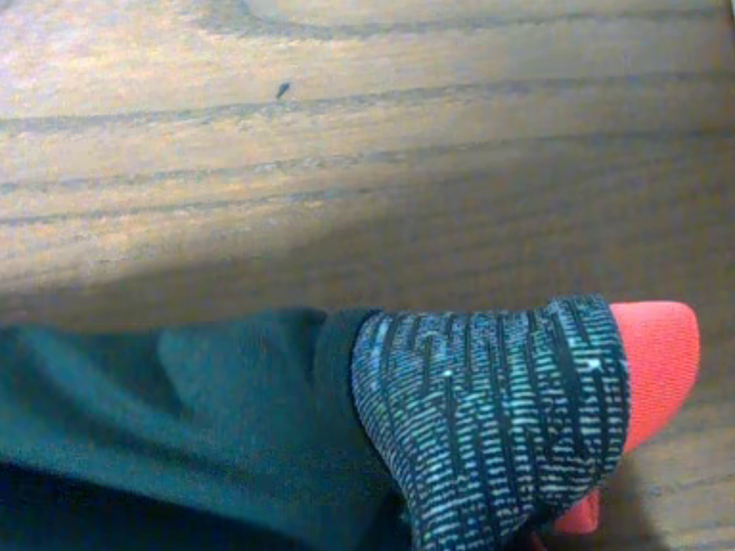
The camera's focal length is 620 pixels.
- What is the distance between the camera and the point at 150,414?
- 17.3 centimetres
- Tell me how much more distant the point at 22,113 is than the point at 437,58.
- 3.7 centimetres
- closest to cam between the point at 640,4 and the point at 81,198?
- The point at 640,4
